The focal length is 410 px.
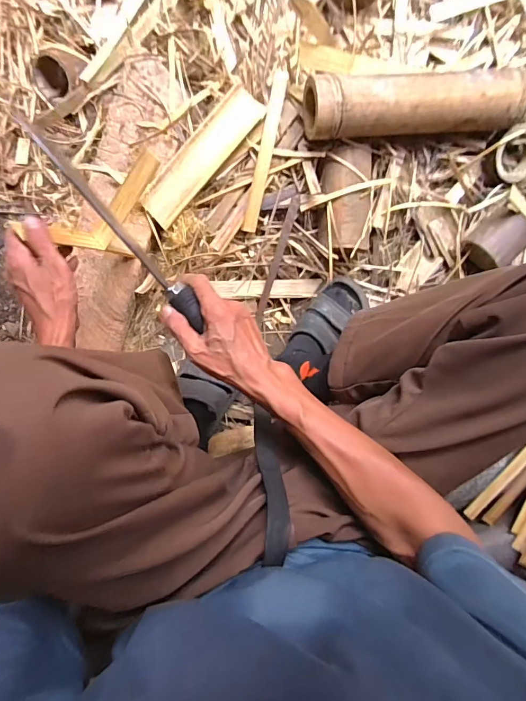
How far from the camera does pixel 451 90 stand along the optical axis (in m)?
0.577

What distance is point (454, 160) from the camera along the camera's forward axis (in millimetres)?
666

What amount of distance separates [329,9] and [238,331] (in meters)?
0.585

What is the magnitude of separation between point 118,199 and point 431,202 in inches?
19.34

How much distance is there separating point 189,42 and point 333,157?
301 millimetres

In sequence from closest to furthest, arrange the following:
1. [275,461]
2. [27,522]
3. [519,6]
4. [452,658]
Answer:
[27,522] → [452,658] → [275,461] → [519,6]

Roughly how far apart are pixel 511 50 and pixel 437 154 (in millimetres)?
183

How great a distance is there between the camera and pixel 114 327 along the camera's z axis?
0.671 metres

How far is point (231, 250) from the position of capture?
666 millimetres

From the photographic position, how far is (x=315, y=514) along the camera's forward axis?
1.383 feet

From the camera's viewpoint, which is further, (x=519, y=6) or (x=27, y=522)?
(x=519, y=6)

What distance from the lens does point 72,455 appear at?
18.5 cm

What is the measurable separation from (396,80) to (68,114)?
51.6 cm

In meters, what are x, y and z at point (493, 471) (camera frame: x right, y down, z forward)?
(0.332, 0.174, 0.583)

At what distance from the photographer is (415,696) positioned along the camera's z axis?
0.212 metres

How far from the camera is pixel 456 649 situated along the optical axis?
0.787 ft

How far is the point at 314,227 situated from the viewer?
691mm

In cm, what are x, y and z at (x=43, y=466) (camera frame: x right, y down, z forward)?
(-9.3, 4.9, 17.2)

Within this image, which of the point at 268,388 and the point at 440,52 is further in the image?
the point at 440,52

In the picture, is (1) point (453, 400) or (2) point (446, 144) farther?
(2) point (446, 144)

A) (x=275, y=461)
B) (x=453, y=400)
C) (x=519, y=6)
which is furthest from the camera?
(x=519, y=6)

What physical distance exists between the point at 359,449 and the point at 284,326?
14.32 inches

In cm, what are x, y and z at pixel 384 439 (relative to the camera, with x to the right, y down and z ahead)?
(13.0, 9.5, 43.6)
